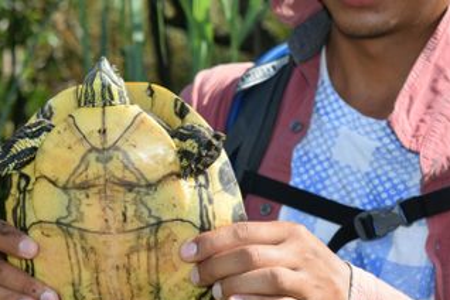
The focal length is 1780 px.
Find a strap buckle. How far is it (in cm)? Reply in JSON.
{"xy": [379, 222], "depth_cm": 157.6}
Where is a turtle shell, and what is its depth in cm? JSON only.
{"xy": [122, 254], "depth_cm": 147.3}
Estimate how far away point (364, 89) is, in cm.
169.4
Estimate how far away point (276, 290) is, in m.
1.433
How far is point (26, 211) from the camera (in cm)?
150.9
